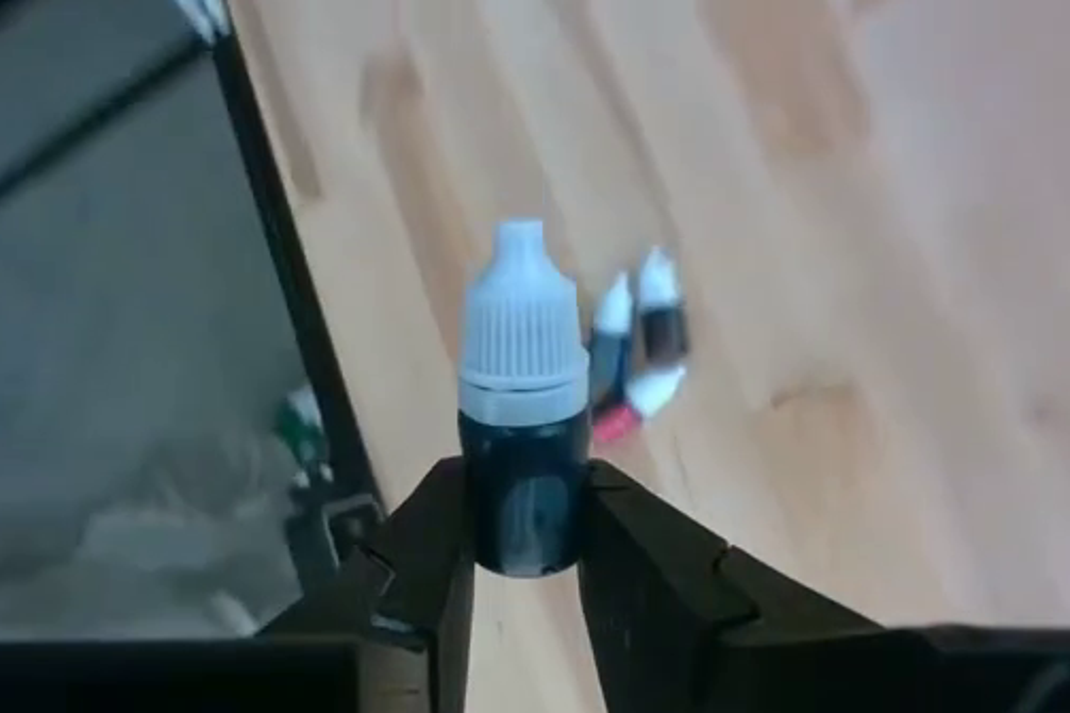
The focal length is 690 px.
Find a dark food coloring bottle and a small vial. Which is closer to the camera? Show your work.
Dark food coloring bottle: pixel (524, 358), depth ≈ 8.5 cm
Small vial: pixel (660, 288), depth ≈ 30.0 cm
Comparison: 8.5 < 30.0
Closer to the camera: dark food coloring bottle
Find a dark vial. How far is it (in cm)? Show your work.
Pixel: (528, 458)
Edges: (470, 495), (582, 493)
Size in the image = √((582 − 470)² + (495 − 493)²) = 112 px
Physical size ≈ 1.5 cm
Depth = focal length × physical size / size in the image = 690 × 1.5 / 112 = 9.2 cm
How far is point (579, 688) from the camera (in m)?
0.33
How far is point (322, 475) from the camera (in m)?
0.36
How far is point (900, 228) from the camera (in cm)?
27.6
